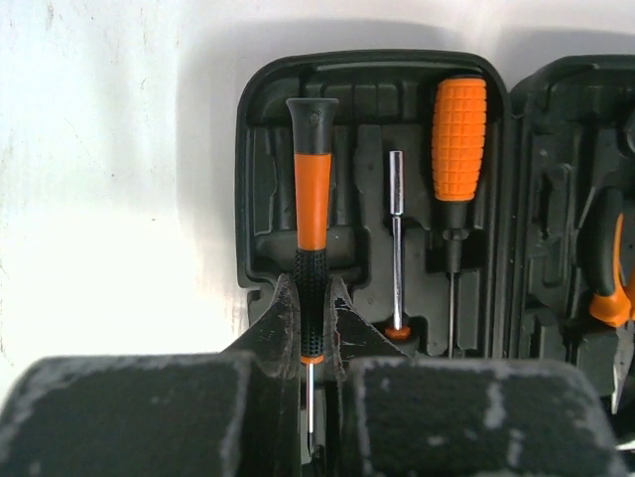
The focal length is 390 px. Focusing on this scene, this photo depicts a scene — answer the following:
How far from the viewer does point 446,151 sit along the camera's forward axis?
0.20m

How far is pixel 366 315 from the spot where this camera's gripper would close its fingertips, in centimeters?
7.8

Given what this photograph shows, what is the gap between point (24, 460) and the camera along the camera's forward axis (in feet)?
0.10

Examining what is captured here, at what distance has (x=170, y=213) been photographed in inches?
7.96

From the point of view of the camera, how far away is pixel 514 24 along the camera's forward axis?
0.23 metres

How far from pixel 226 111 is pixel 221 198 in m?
0.04

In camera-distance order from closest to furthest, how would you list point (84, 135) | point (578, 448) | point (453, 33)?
1. point (578, 448)
2. point (84, 135)
3. point (453, 33)

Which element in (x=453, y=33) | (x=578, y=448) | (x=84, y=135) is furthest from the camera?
(x=453, y=33)

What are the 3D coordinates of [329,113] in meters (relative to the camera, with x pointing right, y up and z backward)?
(0.003, 0.038, -0.117)

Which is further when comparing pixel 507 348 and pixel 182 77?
pixel 507 348

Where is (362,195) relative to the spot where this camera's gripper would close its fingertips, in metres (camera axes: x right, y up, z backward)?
(0.024, 0.042, -0.053)

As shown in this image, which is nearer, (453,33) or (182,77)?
(182,77)

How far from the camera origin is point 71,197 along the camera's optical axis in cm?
19.0

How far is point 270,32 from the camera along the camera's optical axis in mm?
197

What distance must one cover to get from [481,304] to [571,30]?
0.583 feet

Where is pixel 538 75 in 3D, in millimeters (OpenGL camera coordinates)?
(117, 88, -205)

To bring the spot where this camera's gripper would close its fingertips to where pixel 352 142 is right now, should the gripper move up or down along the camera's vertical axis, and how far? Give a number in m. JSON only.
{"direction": "up", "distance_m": 0.068}

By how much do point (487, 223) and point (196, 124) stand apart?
16.7cm

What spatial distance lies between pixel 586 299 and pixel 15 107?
1.162 ft

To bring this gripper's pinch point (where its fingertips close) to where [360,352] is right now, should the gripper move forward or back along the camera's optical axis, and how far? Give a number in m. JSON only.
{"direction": "back", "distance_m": 0.070}

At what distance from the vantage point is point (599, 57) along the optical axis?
0.687 feet

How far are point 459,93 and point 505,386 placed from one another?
19.1cm

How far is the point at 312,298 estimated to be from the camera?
0.435 feet

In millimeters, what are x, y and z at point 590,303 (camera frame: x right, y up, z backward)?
(188, -45, -265)

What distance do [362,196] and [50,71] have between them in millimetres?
161

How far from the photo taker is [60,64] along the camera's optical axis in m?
0.18

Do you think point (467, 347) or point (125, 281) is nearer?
point (125, 281)
